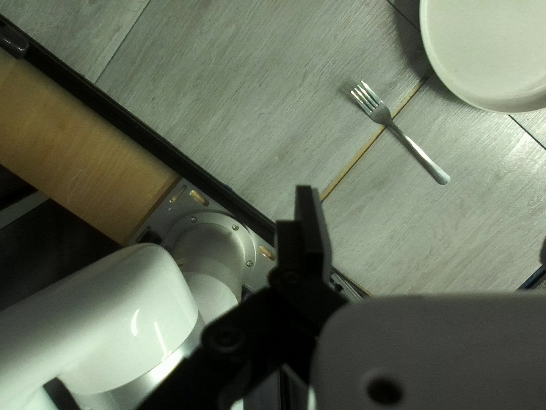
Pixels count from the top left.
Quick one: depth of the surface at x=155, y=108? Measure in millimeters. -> 506
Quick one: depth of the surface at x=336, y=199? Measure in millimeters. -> 548
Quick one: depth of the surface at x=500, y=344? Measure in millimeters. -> 71
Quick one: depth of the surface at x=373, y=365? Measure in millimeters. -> 69
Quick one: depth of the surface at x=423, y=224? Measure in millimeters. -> 561
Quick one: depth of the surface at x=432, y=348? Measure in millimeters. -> 71
